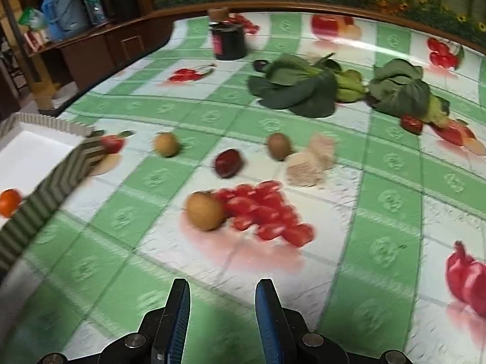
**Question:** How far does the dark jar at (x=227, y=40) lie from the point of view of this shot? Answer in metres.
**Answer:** 0.375 m

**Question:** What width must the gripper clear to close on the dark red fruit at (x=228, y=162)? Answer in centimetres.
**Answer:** 2.7 cm

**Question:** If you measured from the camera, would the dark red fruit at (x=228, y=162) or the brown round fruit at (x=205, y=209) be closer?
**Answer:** the brown round fruit

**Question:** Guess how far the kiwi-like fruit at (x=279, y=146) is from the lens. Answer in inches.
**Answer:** 8.7 in

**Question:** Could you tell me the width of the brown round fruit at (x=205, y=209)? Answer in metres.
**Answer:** 0.026 m

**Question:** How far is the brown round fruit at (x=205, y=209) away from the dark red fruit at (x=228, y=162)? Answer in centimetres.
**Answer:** 5.3 cm

